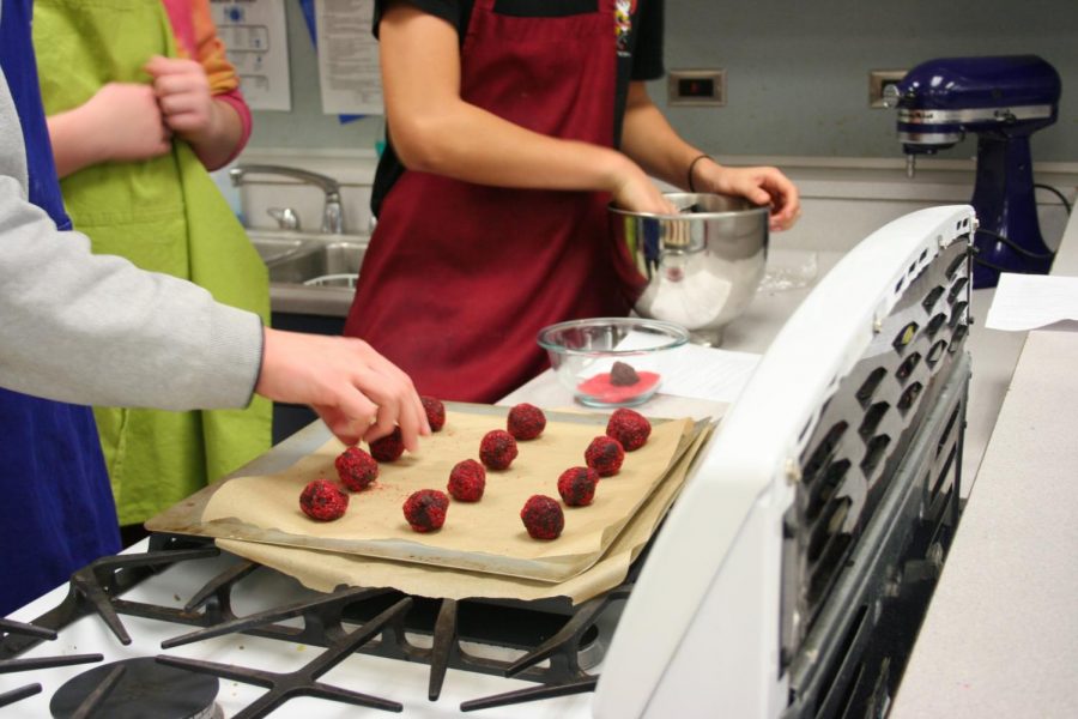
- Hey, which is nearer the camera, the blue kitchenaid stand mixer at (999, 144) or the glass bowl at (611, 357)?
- the glass bowl
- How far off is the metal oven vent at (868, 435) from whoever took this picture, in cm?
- 137 centimeters
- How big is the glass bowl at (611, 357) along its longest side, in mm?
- 165 millimeters
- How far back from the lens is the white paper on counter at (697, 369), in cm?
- 220 centimeters
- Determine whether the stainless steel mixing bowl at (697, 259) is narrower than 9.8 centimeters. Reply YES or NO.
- NO
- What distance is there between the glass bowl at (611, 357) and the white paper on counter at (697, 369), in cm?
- 14 centimeters
